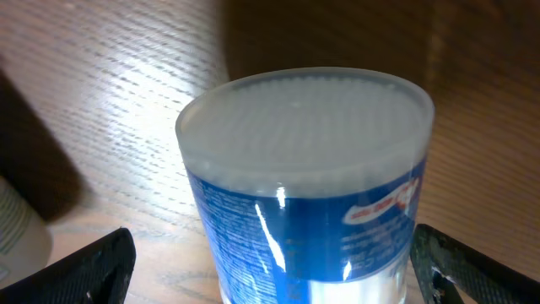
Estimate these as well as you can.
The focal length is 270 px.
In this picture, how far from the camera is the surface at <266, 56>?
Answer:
11.4 centimetres
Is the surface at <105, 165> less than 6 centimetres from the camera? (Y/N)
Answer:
N
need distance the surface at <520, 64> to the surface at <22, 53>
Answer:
21.1 centimetres
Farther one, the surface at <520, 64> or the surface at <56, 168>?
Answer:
the surface at <56, 168>
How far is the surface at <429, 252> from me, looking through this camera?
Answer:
8.4 centimetres
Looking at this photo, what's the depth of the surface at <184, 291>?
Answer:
20.2 centimetres
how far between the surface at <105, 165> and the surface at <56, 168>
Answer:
2.6 centimetres
